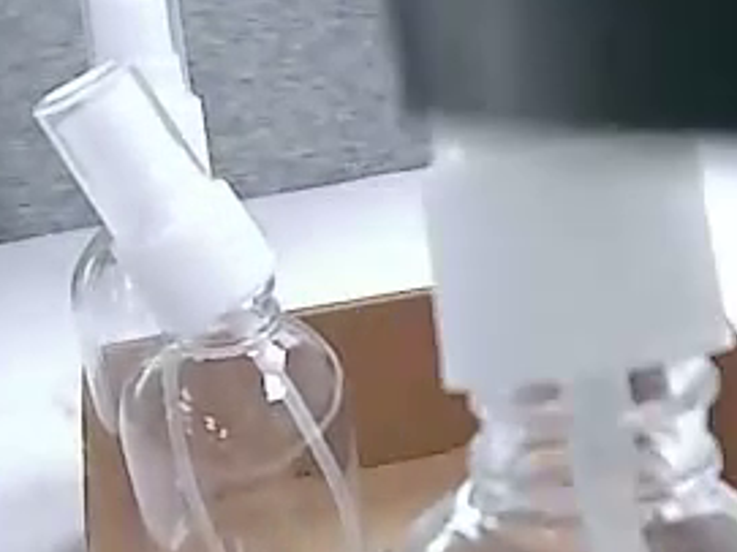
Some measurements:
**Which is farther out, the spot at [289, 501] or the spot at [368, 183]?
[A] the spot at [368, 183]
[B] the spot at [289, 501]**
A

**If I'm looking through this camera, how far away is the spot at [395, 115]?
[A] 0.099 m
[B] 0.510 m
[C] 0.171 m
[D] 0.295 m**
B

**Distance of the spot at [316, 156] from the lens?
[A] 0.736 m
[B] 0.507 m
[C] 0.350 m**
B

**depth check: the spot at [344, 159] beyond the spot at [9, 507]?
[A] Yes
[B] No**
A

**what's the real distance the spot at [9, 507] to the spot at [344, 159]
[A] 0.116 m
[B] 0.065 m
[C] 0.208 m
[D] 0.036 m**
C

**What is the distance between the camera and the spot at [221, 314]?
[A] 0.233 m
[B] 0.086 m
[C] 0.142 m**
A

